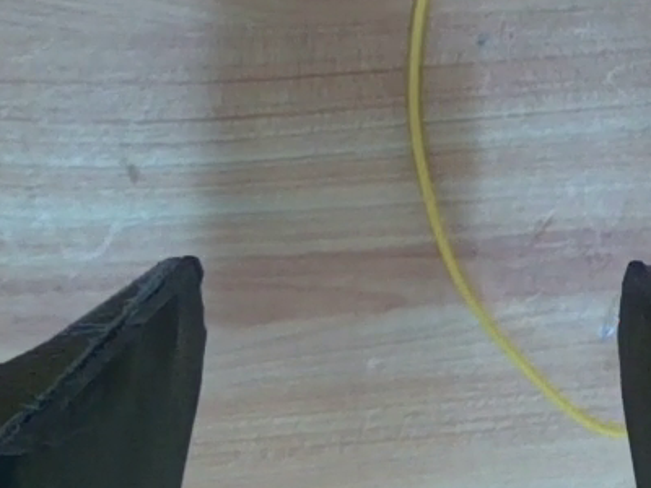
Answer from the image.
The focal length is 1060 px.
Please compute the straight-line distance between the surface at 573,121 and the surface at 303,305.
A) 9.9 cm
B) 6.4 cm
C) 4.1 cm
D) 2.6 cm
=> B) 6.4 cm
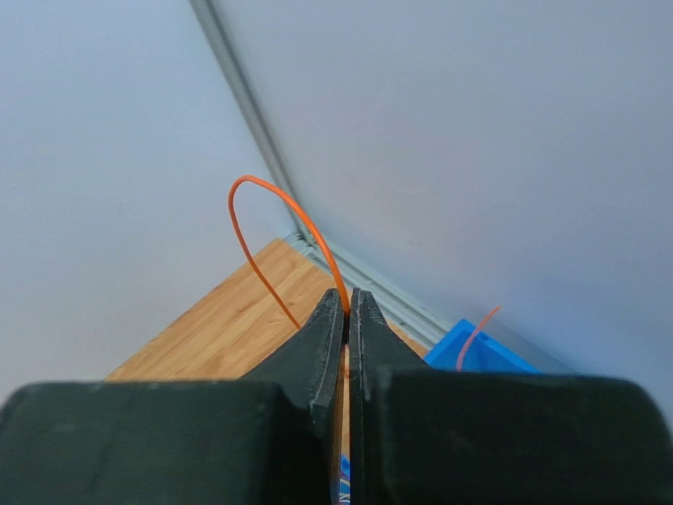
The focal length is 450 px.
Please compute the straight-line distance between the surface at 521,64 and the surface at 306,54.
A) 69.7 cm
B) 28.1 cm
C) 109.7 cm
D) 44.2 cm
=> B) 28.1 cm
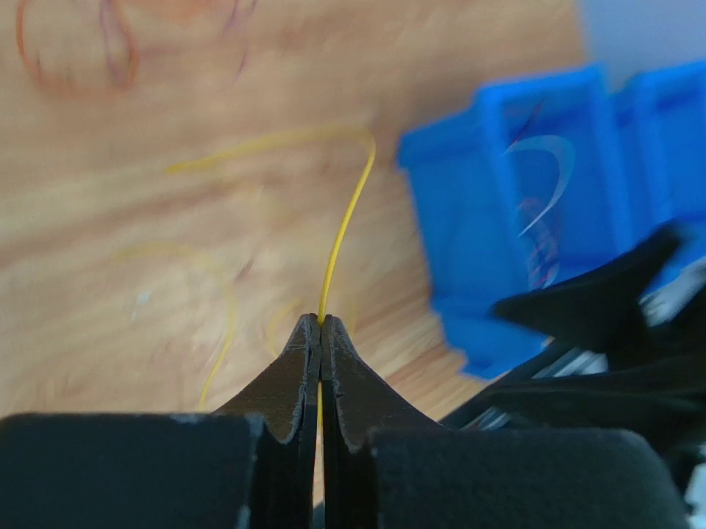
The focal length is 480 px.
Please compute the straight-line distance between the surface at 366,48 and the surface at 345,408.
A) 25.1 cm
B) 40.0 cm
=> B) 40.0 cm
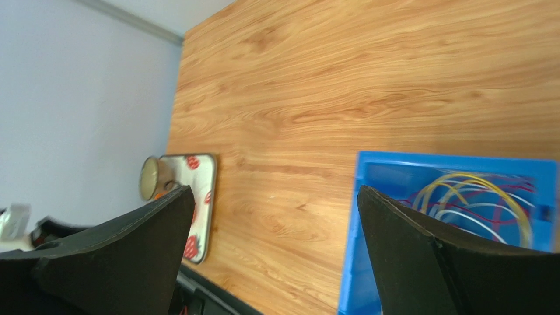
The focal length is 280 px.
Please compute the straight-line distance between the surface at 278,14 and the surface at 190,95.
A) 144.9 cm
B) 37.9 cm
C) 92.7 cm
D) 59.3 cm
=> B) 37.9 cm
